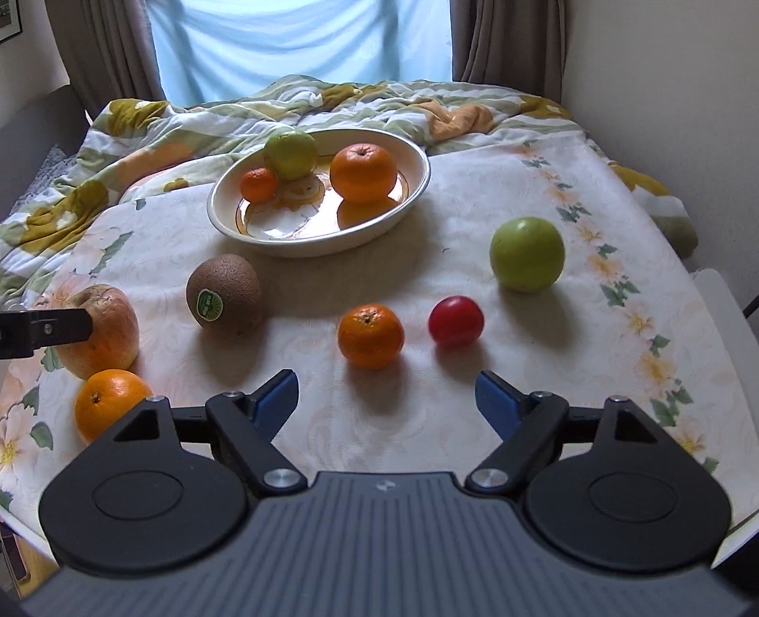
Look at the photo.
Input: If the orange at (370, 332) is pushed straight away from the green apple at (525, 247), which way does the orange at (370, 332) slide in the image, right or left?
Output: Left.
Input: From the camera, which is not to the left of the other, the orange at (370, 332) or the green apple?
Output: The green apple.
